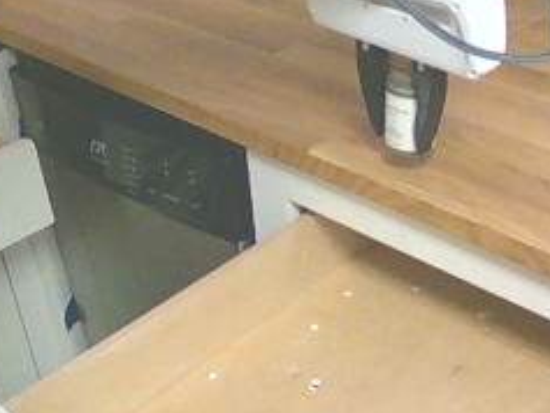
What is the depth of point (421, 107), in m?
0.789
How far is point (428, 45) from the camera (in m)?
0.738
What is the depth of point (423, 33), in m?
0.736
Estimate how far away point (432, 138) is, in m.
0.818
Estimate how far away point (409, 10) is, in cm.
73.6
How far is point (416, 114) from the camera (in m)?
0.797
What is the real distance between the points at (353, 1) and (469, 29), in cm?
13.1
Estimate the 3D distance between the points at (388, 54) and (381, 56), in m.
0.009
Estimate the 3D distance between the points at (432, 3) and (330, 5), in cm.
12.1
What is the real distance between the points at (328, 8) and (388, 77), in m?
0.082
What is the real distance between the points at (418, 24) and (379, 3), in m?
0.044
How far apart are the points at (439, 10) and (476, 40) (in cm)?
4.3
